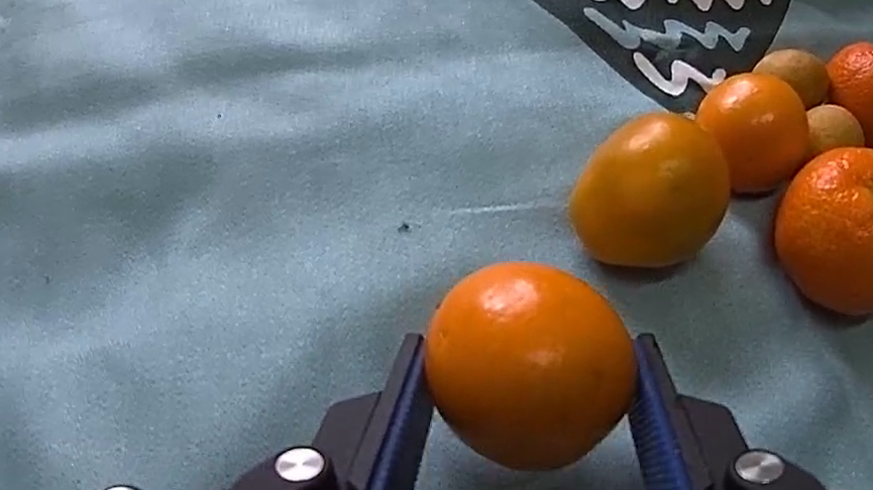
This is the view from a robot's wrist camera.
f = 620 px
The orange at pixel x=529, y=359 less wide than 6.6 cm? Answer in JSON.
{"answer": true}

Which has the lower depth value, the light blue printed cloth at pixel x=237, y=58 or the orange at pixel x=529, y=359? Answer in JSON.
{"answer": "orange"}

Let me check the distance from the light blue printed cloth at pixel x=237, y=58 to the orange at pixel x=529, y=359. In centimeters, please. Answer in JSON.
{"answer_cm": 14.4}

